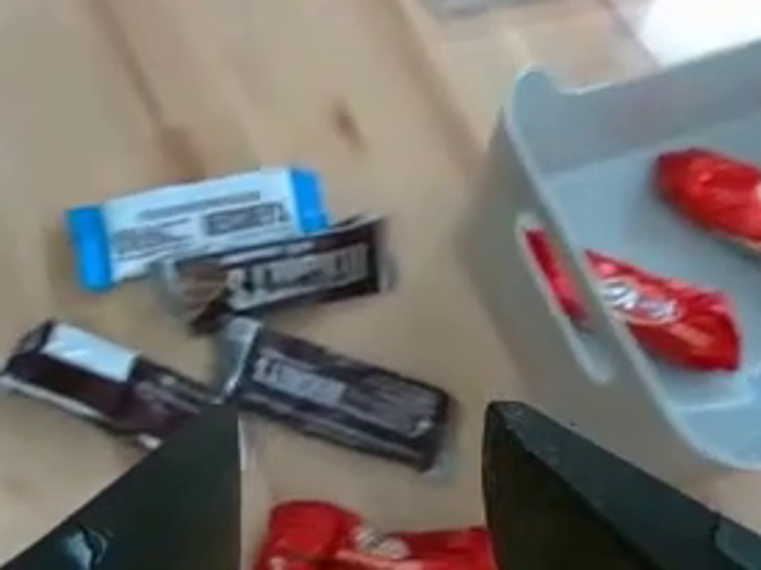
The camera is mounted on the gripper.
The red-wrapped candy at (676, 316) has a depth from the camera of 13in.
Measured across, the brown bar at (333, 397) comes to 1in.
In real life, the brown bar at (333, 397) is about 3in long.
